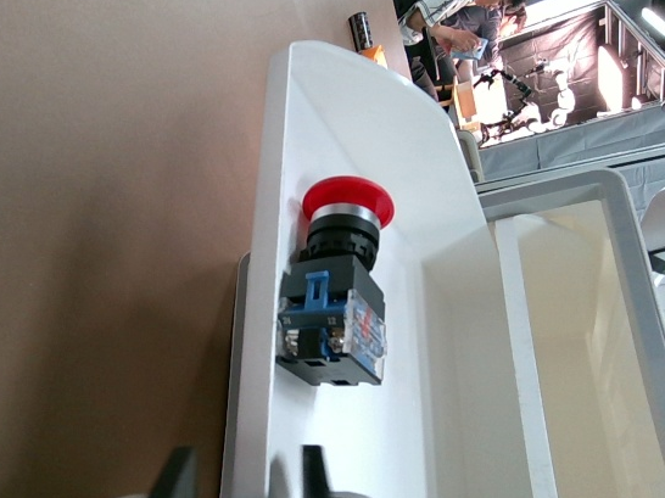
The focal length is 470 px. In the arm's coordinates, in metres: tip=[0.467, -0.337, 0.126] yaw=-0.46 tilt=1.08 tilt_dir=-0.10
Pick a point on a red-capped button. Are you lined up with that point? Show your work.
Red-capped button: at (346, 188)
Going straight down, the gripper lands at: (249, 472)
Gap right in the image ≈ 0.023 m
Gap up in the image ≈ 0.109 m
Image right, in the arm's axes = (cos(yaw), sin(yaw)) = (cos(-0.46), sin(-0.46)) = (0.896, -0.444)
Image up, in the arm's axes = (-sin(yaw), cos(yaw)) = (0.444, 0.896)
Move = gap right × image right + gap up × image up = 0.023 × (0.896, -0.444) + 0.109 × (0.444, 0.896) = (0.069, 0.087) m
New position = tip + move = (0.467, -0.337) + (0.069, 0.087) = (0.536, -0.250) m
Length of the move = √(0.069² + 0.087²) = 0.111 m
Lined up (within 0.02 m)? 0.111 ≥ 0.02, so no
